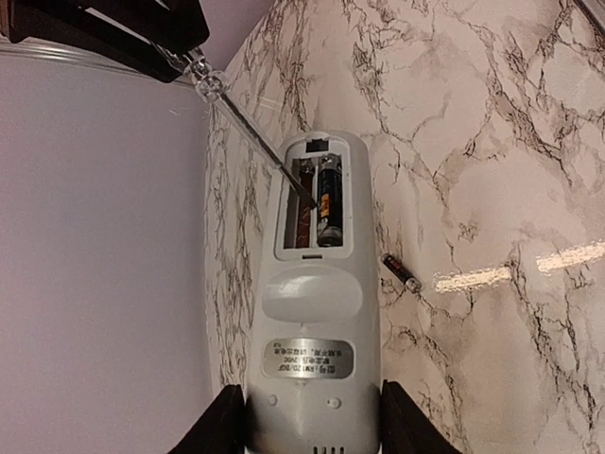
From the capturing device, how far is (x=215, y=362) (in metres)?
0.58

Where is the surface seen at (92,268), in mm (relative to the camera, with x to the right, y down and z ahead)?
(-436, 69, 542)

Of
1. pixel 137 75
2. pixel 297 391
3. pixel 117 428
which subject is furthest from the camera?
pixel 137 75

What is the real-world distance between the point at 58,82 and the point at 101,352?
2.093ft

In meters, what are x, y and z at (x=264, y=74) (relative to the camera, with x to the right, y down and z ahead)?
(-0.077, -0.278, 0.506)

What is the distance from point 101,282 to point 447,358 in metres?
0.62

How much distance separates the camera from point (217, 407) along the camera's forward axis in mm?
76

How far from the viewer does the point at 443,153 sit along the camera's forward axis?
22.7 cm

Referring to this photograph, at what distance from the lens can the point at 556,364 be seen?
143 millimetres

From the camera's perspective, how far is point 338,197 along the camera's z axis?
0.12 meters

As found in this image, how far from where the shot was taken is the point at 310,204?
125 millimetres

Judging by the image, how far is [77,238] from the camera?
53.5 cm

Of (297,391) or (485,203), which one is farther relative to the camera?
(485,203)

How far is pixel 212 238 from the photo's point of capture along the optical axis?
24.55 inches

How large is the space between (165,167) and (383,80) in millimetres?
575

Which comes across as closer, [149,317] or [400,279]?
[400,279]

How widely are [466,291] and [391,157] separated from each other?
132 millimetres
